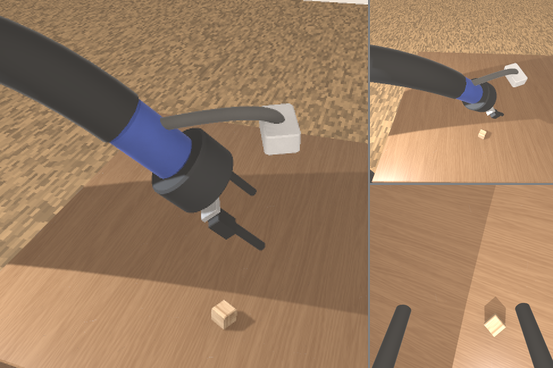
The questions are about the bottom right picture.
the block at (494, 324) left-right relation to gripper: right
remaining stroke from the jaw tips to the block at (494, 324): 6.2 centimeters
